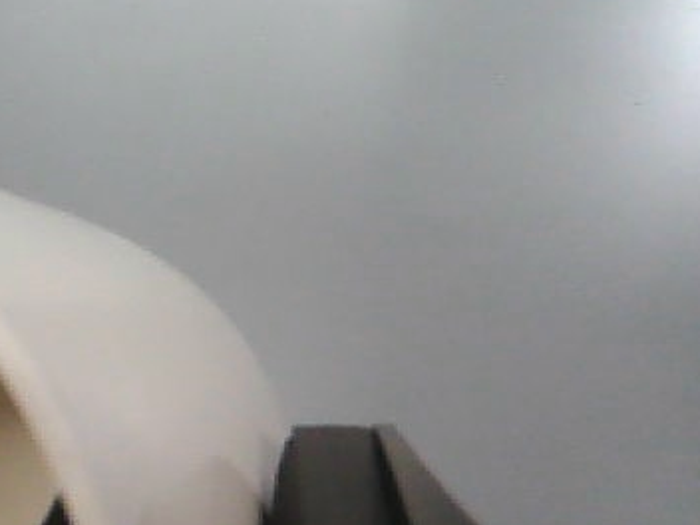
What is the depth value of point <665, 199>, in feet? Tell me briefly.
About 5.0 feet from the camera.
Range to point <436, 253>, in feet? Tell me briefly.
Roughly 4.7 feet.
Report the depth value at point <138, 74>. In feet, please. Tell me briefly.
5.6 feet or so.
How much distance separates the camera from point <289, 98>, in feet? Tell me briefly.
The depth is 5.5 feet.
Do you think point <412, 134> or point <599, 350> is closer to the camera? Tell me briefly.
Point <599, 350> is in front.
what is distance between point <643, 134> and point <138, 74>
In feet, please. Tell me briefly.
My estimate is 2.8 feet.
